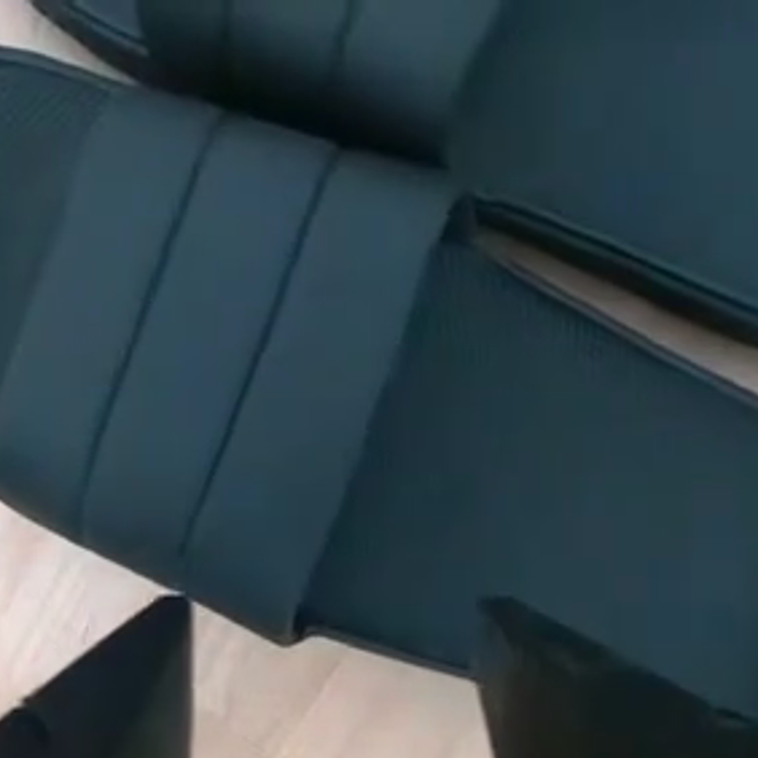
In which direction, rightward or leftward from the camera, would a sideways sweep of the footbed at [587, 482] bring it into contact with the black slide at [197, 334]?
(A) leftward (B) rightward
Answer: A
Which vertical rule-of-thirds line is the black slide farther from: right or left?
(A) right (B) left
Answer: A
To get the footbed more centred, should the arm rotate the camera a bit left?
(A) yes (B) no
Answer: B
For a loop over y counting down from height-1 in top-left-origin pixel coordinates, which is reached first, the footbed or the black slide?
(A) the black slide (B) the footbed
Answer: B
